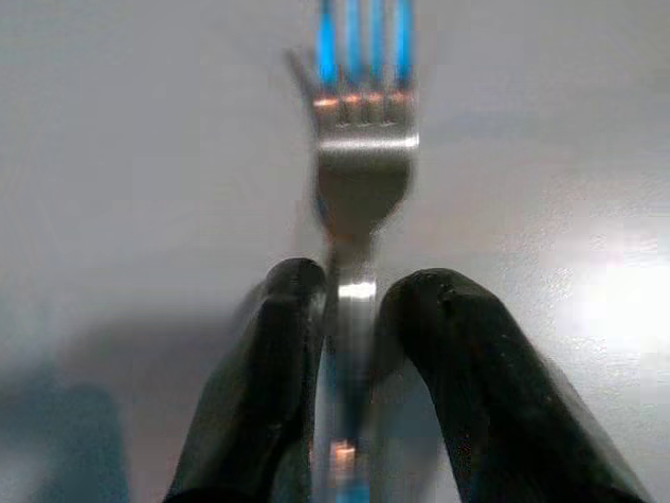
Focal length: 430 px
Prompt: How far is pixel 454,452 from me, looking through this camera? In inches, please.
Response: 3

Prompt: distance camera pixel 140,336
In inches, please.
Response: 4

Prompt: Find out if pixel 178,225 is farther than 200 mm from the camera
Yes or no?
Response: no

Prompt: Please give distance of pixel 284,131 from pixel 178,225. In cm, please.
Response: 4

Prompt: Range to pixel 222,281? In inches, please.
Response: 4

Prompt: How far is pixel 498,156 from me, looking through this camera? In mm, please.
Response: 104

